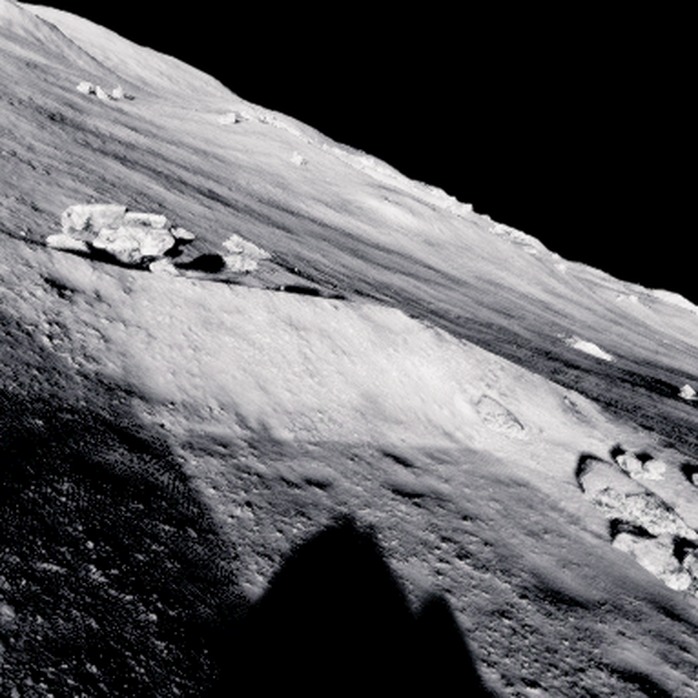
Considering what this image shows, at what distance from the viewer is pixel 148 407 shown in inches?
297

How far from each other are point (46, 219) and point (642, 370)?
6277 cm

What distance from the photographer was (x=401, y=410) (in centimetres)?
1062

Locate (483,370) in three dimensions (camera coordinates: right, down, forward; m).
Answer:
(2.91, 0.44, 12.66)

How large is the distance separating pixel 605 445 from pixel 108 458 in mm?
9490

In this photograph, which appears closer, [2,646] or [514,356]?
[2,646]

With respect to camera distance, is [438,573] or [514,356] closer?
[438,573]

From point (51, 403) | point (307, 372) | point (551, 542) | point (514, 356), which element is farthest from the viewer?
point (514, 356)

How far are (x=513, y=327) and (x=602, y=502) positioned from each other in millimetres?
55017

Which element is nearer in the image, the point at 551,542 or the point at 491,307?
the point at 551,542

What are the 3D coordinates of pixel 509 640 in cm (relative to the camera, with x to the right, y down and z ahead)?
(155, 280, 587)

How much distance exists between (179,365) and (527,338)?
54.4m

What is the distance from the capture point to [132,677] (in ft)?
12.2

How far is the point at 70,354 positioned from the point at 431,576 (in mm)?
5182

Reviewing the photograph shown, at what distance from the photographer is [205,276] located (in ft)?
50.7

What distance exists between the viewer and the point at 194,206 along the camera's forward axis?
5160cm

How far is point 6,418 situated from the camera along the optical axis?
5636mm

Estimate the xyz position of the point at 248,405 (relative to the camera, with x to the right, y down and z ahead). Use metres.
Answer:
(-1.46, 0.80, 8.59)

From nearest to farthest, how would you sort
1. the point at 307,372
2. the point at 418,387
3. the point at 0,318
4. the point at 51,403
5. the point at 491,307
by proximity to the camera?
the point at 51,403 → the point at 0,318 → the point at 307,372 → the point at 418,387 → the point at 491,307

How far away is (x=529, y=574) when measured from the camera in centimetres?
720

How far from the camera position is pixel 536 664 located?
5.68 m

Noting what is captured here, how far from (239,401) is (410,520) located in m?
2.95

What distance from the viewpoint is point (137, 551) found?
4.88m
